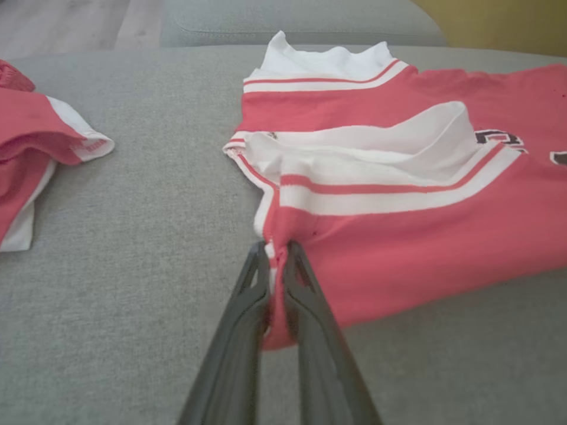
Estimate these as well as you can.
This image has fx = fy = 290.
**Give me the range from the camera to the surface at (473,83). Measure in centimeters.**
28.3

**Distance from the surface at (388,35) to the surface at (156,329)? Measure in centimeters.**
61.5

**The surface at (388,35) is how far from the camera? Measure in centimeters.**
54.3

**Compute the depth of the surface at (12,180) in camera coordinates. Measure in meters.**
0.154

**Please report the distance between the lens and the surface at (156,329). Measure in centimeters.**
13.4

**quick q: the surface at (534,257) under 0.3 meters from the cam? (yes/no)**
yes

